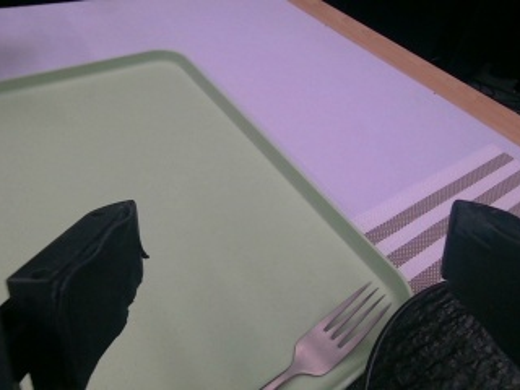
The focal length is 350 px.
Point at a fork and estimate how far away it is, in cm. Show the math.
Position in the image: (330, 335)
Endpoints: (312, 328), (340, 361)
Span in pixels = √((340 − 312)² + (361 − 328)²) = 43 px
True span ≈ 2.4 cm
Depth = focal length × true span ÷ span in pixels = 350 × 2.4 ÷ 43 = 19.5 cm
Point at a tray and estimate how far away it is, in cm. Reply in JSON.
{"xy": [38, 147], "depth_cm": 29.4}
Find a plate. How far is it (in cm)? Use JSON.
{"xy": [436, 355], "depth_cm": 19.5}
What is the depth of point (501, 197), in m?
0.306
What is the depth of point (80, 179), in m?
0.275
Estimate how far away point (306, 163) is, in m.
0.315
